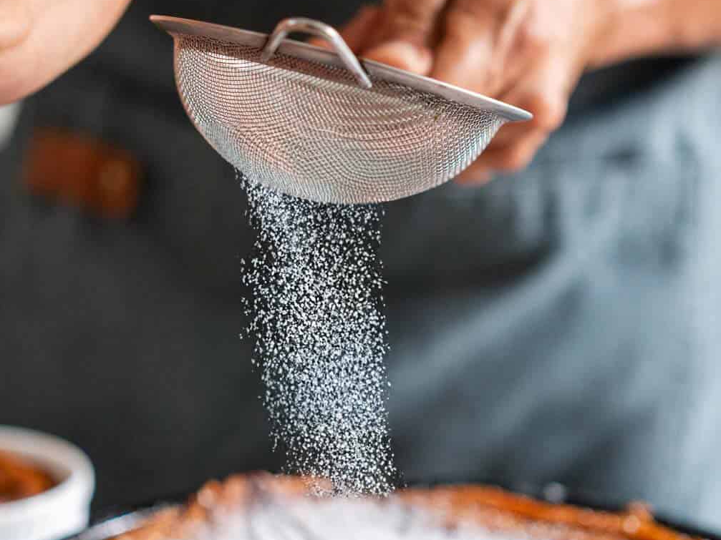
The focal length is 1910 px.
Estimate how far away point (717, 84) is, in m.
0.727
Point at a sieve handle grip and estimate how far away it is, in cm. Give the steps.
Pixel: (317, 33)
Endpoints: (276, 27), (371, 80)
Apparent span = √((371 - 276)² + (80 - 27)²) = 109 px
True span ≈ 2.7 cm
Depth = focal length · true span / apparent span = 1910 · 2.7 / 109 = 47.3 cm
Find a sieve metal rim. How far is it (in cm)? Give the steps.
Pixel: (336, 61)
Endpoints: (151, 17), (532, 116)
Apparent span = √((532 - 151)² + (116 - 17)²) = 394 px
True span ≈ 9.9 cm
Depth = focal length · true span / apparent span = 1910 · 9.9 / 394 = 48.0 cm
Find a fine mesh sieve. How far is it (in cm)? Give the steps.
Pixel: (327, 113)
Endpoints: (176, 75), (478, 154)
Apparent span = √((478 - 176)² + (154 - 75)²) = 312 px
True span ≈ 8.2 cm
Depth = focal length · true span / apparent span = 1910 · 8.2 / 312 = 50.2 cm
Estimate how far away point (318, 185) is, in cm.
52.3
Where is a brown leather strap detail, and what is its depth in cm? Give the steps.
Pixel: (82, 172)
Endpoints: (27, 152), (138, 193)
Apparent span = √((138 - 27)² + (193 - 152)²) = 118 px
True span ≈ 4.6 cm
Depth = focal length · true span / apparent span = 1910 · 4.6 / 118 = 74.5 cm
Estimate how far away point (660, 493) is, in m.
0.722
